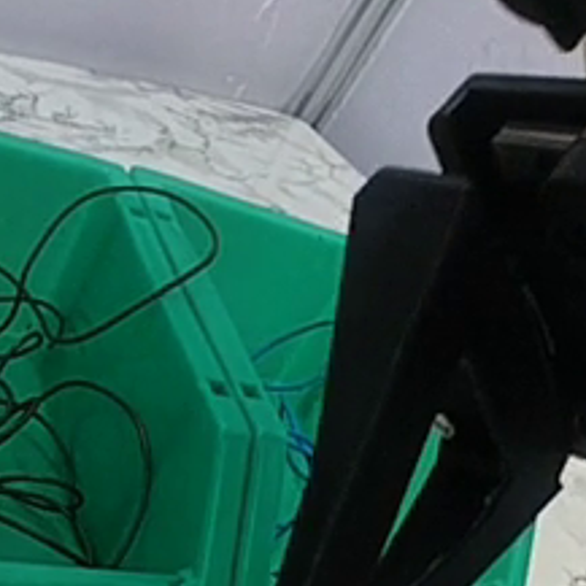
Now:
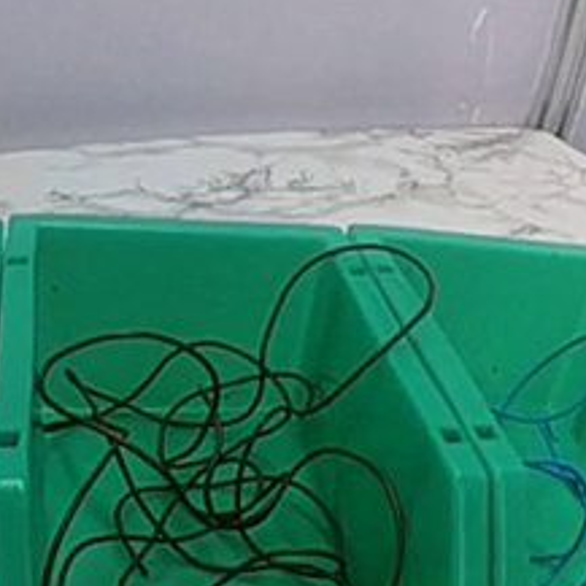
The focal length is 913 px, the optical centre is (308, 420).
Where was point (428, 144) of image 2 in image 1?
[190, 107]
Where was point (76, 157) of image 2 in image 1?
out of view
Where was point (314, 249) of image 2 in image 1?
[96, 182]
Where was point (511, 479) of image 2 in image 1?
[270, 440]
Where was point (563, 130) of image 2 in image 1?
[318, 124]
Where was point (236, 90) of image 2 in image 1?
[20, 11]
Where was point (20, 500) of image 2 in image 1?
out of view
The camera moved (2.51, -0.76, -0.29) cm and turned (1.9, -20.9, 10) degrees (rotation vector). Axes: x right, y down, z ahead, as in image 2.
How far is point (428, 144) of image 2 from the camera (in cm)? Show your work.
Match in image 1: (190, 107)
Lens distortion: too large to triangulate
Estimated depth ~ 67.3 cm
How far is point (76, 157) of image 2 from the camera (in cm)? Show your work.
Match in image 1: out of view, so can't triangulate
Estimated depth ~ 54.6 cm
